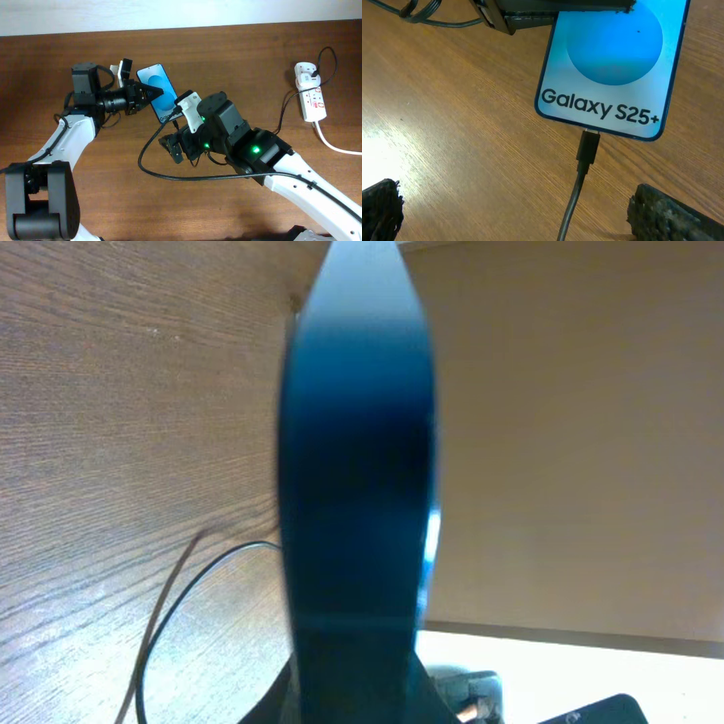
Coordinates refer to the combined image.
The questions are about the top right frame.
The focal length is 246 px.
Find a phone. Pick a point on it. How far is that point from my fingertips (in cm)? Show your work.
Where the fingertips would meet: pixel (517, 194), depth ≈ 9.5 cm
Phone: pixel (610, 52), depth ≈ 14.4 cm
Forward = object depth − fingertip depth = 14.4 − 9.5 = 4.9 cm
Right of the fingertips ≈ 5.5 cm
Down from the fingertips ≈ -6.5 cm
Total distance = √(forward² + right² + down²) = √(4.9² + 5.5² + (-6.5)²) = 9.8 cm
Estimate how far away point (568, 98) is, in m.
0.15
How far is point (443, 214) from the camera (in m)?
0.33
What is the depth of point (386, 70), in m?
0.46
